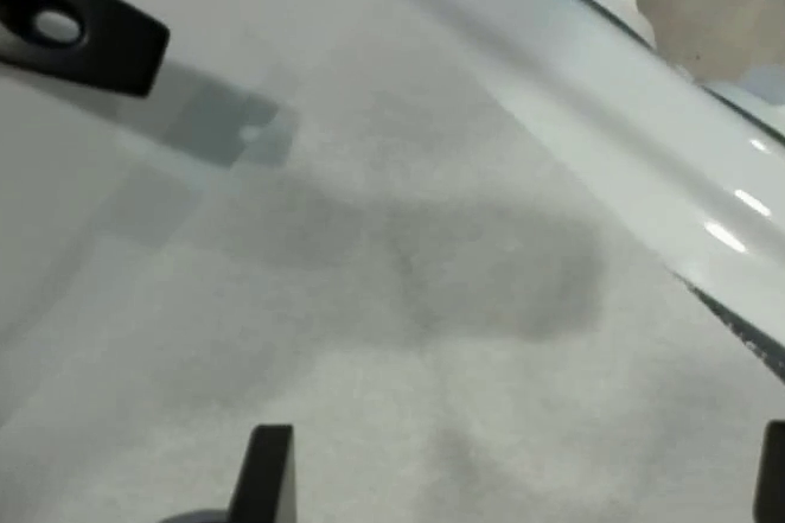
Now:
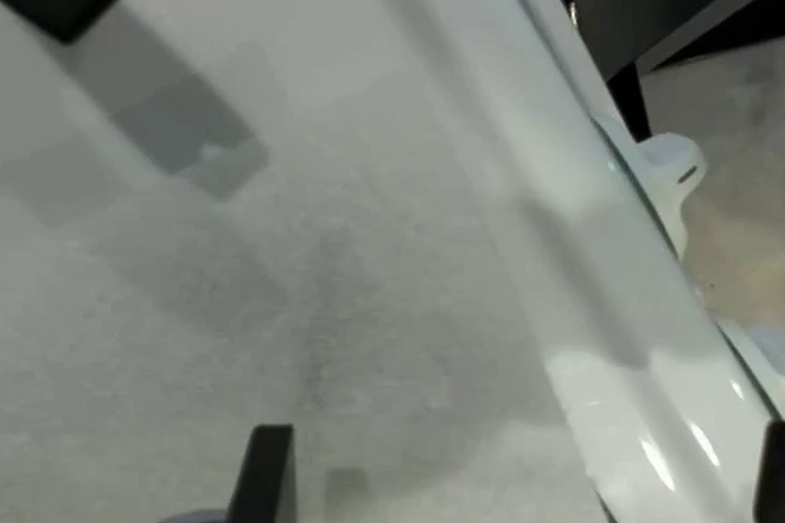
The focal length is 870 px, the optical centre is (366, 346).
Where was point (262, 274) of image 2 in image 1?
[335, 207]
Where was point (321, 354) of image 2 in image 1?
[406, 248]
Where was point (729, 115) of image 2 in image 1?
out of view
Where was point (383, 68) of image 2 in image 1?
[357, 3]
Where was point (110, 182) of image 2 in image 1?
[186, 189]
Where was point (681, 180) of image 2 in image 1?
out of view
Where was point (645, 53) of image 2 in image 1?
out of view
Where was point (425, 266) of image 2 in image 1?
[456, 145]
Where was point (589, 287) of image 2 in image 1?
[591, 104]
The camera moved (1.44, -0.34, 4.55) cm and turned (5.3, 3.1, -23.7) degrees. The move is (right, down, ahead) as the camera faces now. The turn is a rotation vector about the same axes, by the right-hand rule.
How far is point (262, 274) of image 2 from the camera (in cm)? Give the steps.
In image 1: (335, 207)
Lens distortion: small
With the camera's turn undone = (335, 207) rotated by (-5.3, -3.1, 23.7) degrees = (331, 276)
Disparity in x = 331 - 262 = 69 px
Pixels from centre = 331 - 366 = -35 px
Depth = (focal length · move right - pixels from centre · move ahead) / disparity = (870 · 1.44 - (-35) · 4.55) / 69 = (1252.8 - (-159.25)) / 69 = 1412.05 / 69 = 20.5 cm
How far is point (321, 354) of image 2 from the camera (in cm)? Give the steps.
In image 1: (406, 248)
Lens distortion: small
With the camera's turn undone = (406, 248) rotated by (-5.3, -3.1, 23.7) degrees = (380, 341)
Disparity in x = 380 - 321 = 59 px
Pixels from centre = 380 - 366 = 14 px
Depth = (focal length · move right - pixels from centre · move ahead) / disparity = (870 · 1.44 - 14 · 4.55) / 59 = (1252.8 - 63.7) / 59 = 1189.1 / 59 = 20.2 cm
